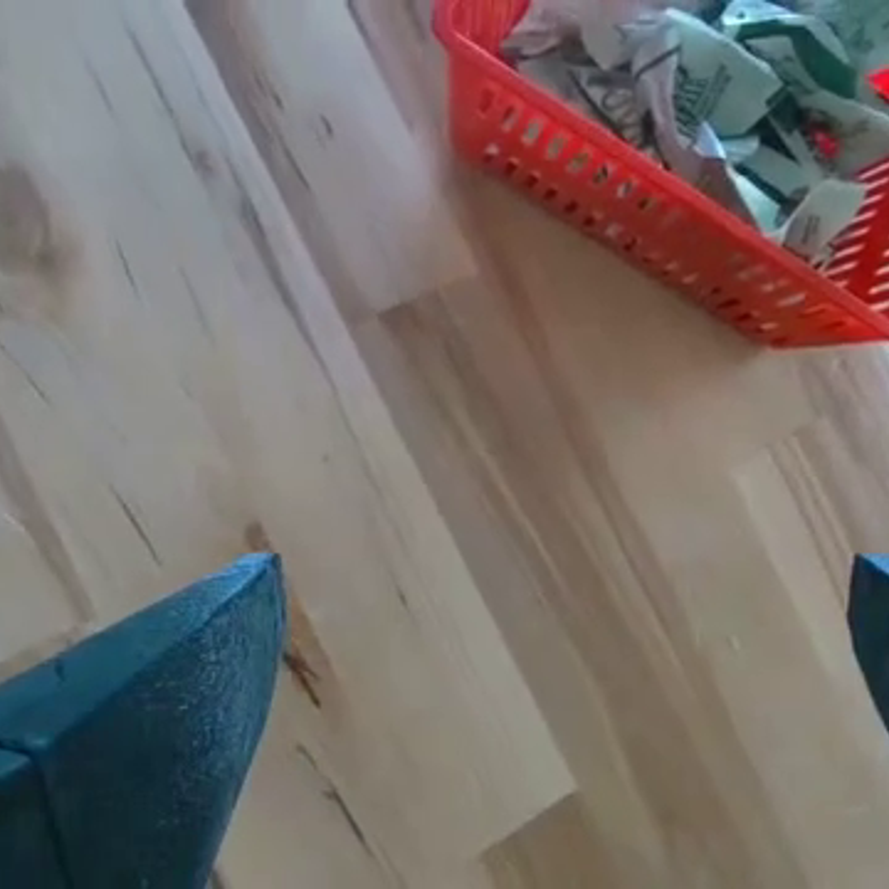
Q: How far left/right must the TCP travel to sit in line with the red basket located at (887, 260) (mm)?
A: right 103
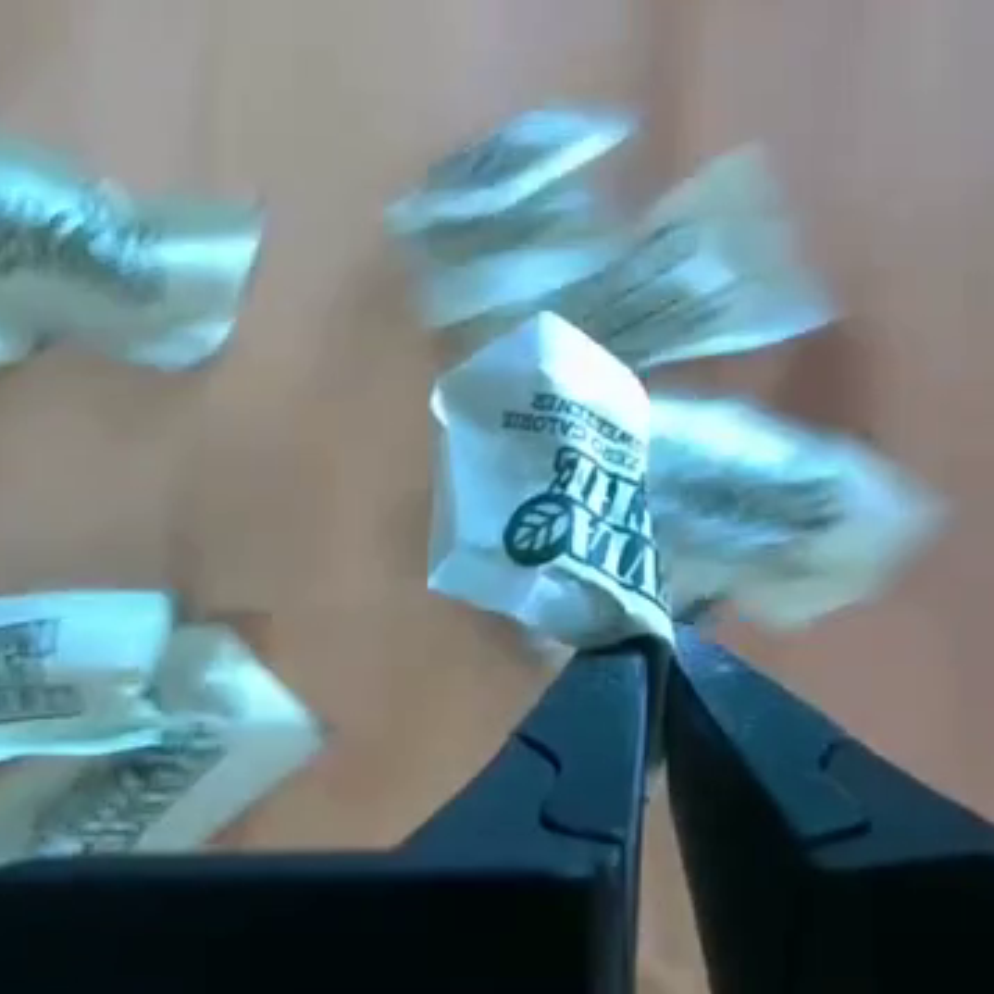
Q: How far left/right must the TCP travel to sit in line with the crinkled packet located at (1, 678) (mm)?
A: left 102
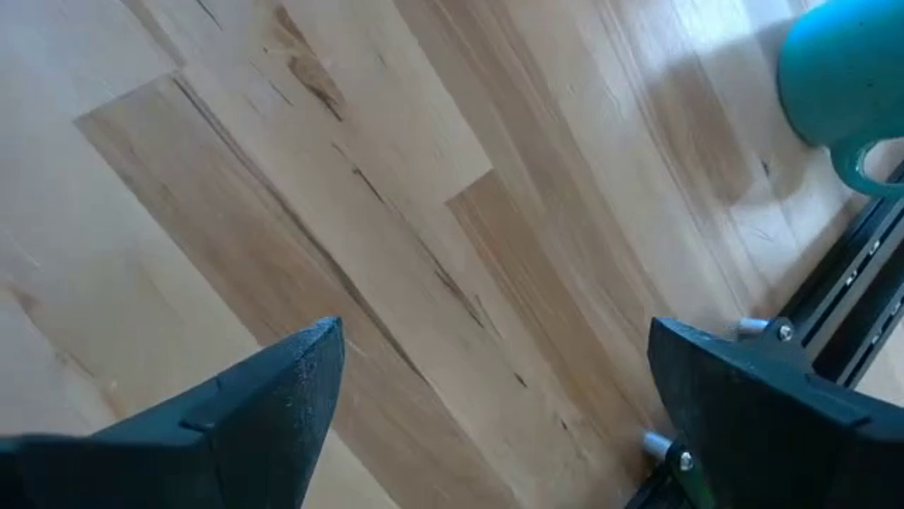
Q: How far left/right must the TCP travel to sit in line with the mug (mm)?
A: right 224
